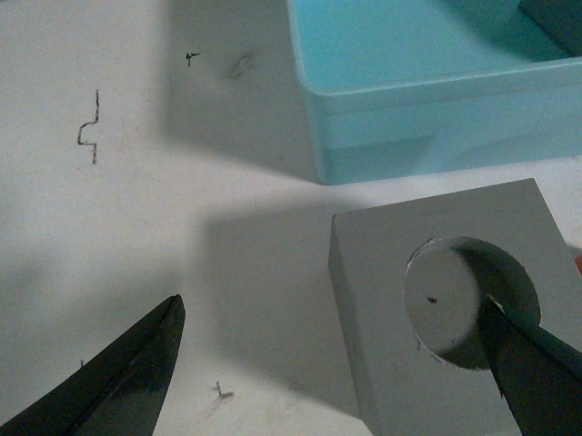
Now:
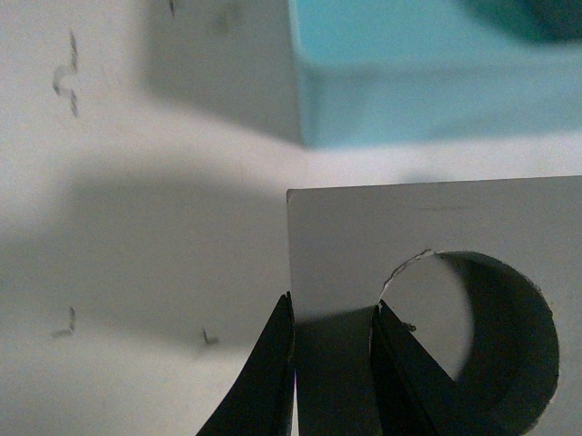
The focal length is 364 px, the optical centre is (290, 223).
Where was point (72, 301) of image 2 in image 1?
[82, 351]
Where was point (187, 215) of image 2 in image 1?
[201, 258]
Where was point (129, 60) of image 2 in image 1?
[148, 112]
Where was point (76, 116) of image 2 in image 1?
[97, 166]
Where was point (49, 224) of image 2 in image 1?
[65, 272]
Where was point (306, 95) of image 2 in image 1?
[313, 126]
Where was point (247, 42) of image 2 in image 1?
[260, 87]
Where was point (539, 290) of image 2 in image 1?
moved
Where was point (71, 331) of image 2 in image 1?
hidden
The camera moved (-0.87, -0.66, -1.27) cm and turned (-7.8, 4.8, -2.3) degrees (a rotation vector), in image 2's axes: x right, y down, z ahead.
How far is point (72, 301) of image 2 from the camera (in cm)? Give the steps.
In image 1: (82, 351)
Lens distortion: small
With the camera's turn undone = (82, 351) rotated by (7.8, -4.8, 2.3) degrees = (44, 294)
Parallax in x = 44 - 72 = -28 px
Pixels from centre = 44 - 290 = -246 px
Depth = (focal length * move right - pixels from centre * move ahead) / parallax = (364 * (-0.87) - (-246) * (-1.27)) / (-28) = (-316.68 - 312.42) / (-28) = -629.1 / (-28) = 22.5 cm
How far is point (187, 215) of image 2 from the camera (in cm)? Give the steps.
In image 1: (201, 258)
Lens distortion: small
With the camera's turn undone = (201, 258) rotated by (7.8, -4.8, 2.3) degrees = (168, 204)
Parallax in x = 168 - 187 = -19 px
Pixels from centre = 168 - 290 = -122 px
Depth = (focal length * move right - pixels from centre * move ahead) / parallax = (364 * (-0.87) - (-122) * (-1.27)) / (-19) = (-316.68 - 154.94) / (-19) = -471.62 / (-19) = 24.8 cm
